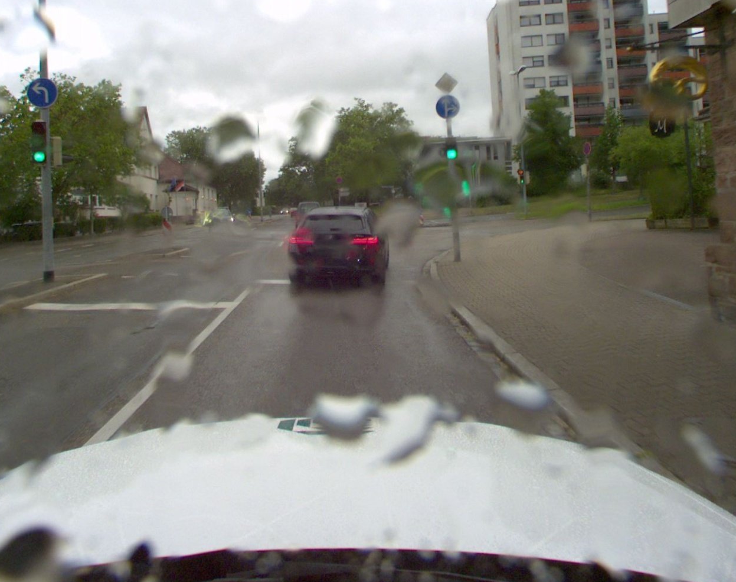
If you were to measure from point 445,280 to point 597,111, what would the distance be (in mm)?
69704

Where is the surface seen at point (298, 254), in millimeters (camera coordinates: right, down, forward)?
(-1267, -680, 10193)

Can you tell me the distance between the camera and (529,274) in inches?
428

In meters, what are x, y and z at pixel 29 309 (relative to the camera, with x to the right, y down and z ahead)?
(-5.13, 0.27, 8.36)

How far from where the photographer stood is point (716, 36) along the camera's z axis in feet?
20.1

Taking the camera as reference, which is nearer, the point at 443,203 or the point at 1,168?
the point at 1,168

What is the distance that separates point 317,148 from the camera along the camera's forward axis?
73.6 m

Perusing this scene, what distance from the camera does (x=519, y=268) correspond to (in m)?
12.0

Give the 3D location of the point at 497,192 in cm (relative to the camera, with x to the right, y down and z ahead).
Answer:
(1305, -1009, 5902)

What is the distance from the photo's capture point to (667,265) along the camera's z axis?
1079 cm

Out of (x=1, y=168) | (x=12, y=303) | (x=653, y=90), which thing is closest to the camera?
(x=653, y=90)

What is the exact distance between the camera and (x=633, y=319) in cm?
674

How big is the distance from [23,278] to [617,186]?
65.7 metres

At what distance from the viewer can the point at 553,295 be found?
8.70 m

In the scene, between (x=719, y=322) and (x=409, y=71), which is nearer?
(x=719, y=322)

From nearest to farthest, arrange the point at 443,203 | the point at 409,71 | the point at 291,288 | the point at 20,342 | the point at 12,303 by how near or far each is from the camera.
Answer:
the point at 20,342
the point at 12,303
the point at 291,288
the point at 409,71
the point at 443,203

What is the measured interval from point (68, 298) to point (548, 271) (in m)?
8.66

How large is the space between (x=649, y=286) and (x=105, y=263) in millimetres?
13093

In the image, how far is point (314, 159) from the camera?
7604 cm

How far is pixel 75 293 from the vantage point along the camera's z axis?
9855mm

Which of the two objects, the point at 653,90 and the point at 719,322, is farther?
the point at 719,322

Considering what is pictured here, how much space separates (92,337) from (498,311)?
16.6ft

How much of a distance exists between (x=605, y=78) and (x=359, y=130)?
31301 mm
